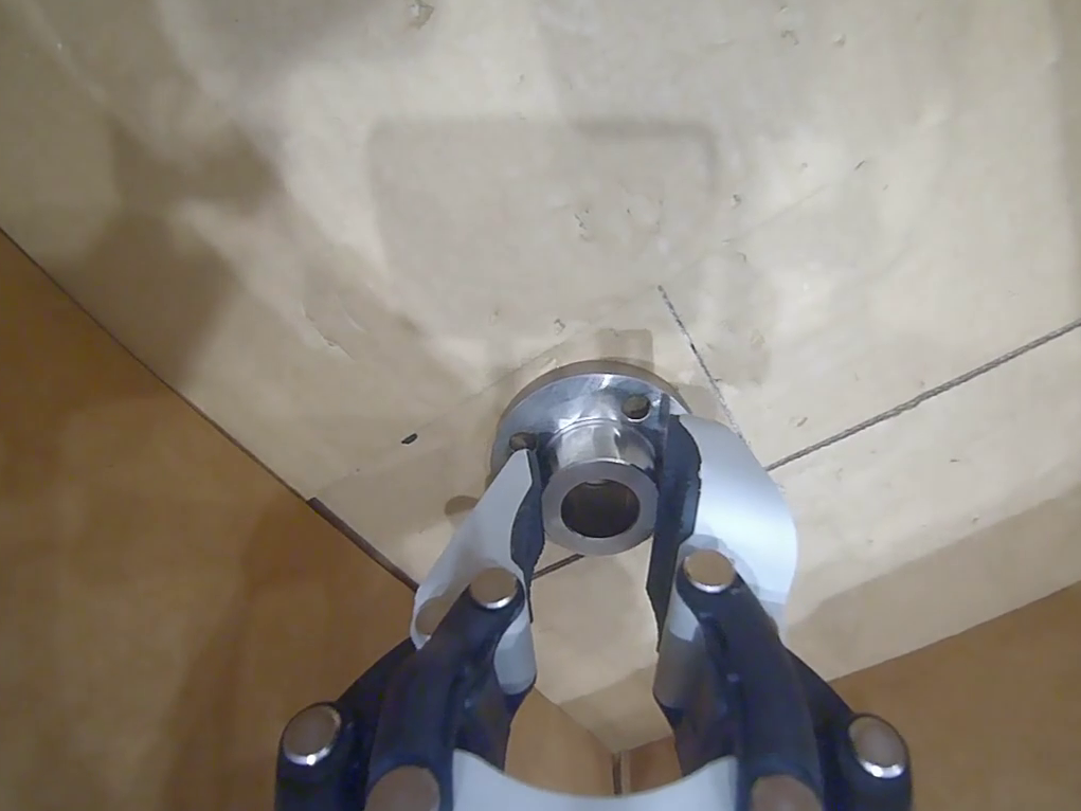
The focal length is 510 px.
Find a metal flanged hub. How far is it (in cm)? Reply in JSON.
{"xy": [592, 420], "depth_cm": 12.4}
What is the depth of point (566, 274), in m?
0.108
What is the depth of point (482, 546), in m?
0.098
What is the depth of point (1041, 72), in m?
0.088
